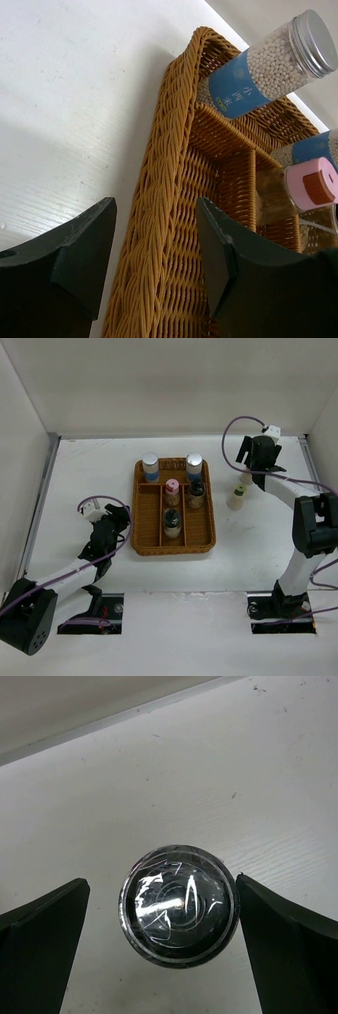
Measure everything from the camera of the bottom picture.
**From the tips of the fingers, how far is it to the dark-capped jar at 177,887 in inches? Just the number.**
0.4

